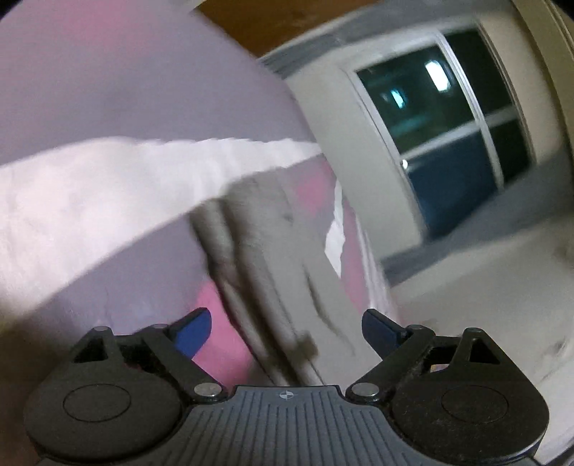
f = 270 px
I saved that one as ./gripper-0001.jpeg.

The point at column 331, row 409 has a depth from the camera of 2.2 inches.
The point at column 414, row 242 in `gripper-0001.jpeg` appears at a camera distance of 86.4 inches.
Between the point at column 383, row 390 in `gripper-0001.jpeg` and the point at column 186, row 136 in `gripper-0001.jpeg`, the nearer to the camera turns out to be the point at column 383, row 390 in `gripper-0001.jpeg`.
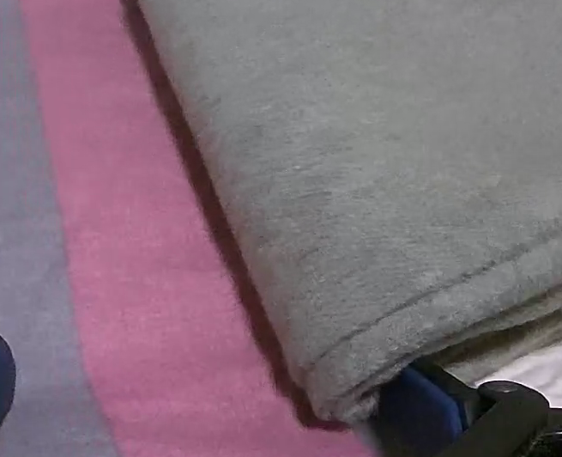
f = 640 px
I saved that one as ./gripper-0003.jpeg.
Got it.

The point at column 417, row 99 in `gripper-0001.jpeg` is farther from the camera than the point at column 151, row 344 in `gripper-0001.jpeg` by 66.7 inches.
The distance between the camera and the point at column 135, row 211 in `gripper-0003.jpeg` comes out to 7.4 inches.
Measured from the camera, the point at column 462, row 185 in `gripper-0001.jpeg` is 77.9 inches away.
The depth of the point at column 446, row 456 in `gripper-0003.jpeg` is 3.2 inches.
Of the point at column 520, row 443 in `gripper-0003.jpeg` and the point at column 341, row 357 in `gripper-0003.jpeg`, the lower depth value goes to the point at column 520, row 443 in `gripper-0003.jpeg`.
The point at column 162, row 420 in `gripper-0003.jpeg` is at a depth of 5.4 inches.
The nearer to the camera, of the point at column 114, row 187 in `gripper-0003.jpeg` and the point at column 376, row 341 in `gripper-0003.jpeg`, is the point at column 376, row 341 in `gripper-0003.jpeg`.
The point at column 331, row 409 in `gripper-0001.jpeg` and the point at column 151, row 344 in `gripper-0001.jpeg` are 2.5 inches apart.
